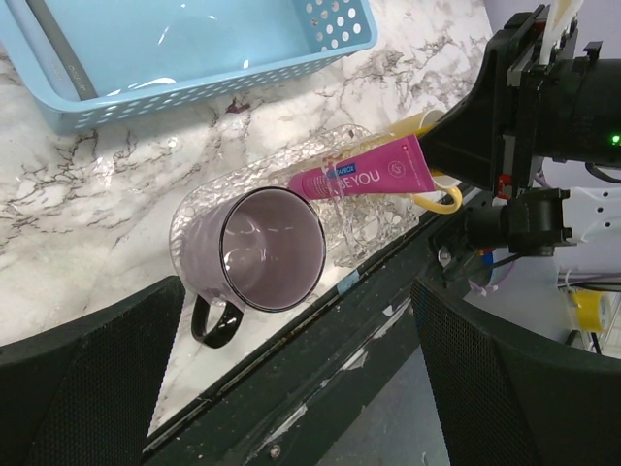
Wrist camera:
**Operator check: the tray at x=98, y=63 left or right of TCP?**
Left, judging by the image.

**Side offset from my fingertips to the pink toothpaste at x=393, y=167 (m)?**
Maybe 0.067 metres to the right.

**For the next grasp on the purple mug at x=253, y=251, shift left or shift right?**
Left, as far as I can tell.

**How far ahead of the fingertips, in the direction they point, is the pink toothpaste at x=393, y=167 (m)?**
That'd be 0.143 metres.

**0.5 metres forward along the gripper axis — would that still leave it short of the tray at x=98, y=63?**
No.

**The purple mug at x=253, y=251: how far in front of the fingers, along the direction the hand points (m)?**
0.131 metres ahead.

